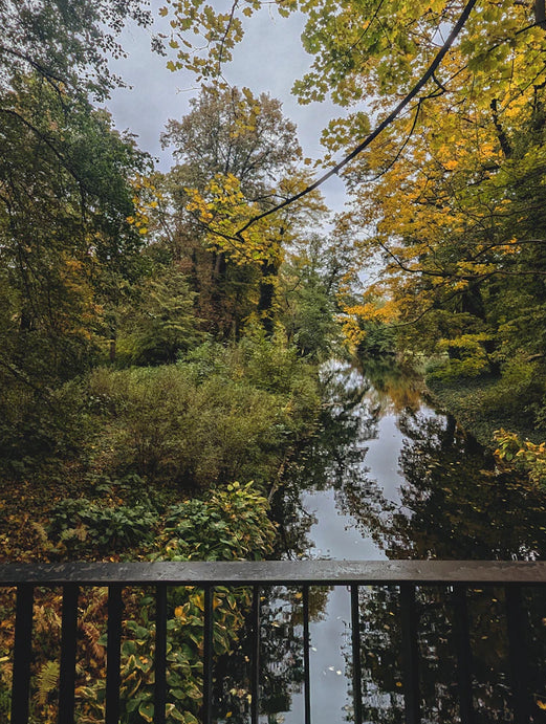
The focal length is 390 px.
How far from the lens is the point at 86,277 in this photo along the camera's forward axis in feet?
18.6

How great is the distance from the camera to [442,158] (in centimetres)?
591

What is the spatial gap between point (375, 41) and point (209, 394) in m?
7.69

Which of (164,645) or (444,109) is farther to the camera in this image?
(444,109)

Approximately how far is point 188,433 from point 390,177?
20.6 feet

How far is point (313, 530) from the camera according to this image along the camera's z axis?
7434 mm

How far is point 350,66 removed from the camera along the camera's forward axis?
3.20 m

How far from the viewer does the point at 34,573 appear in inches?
54.1

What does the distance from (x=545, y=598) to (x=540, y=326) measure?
6.16 metres

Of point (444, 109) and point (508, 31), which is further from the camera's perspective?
point (444, 109)

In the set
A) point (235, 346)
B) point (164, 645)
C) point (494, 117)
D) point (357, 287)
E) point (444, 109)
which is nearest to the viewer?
point (164, 645)

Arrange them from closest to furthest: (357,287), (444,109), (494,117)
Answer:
(444,109)
(494,117)
(357,287)

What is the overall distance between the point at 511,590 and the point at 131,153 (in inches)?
261

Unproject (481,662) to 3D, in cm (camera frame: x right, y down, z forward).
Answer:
(215, 300, 473)

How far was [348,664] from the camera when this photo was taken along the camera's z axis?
5183mm

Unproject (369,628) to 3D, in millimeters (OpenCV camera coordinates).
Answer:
(1134, 3050, 5324)

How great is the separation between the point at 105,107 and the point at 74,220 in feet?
6.30

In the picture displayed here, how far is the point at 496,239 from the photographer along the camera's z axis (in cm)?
684

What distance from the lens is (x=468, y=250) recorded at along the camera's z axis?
7.76 m

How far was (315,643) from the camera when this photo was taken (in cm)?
526

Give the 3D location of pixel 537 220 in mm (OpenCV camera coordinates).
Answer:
(5638, -3136, 7995)

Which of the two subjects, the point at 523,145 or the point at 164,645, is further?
the point at 523,145

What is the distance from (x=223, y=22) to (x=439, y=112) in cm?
232
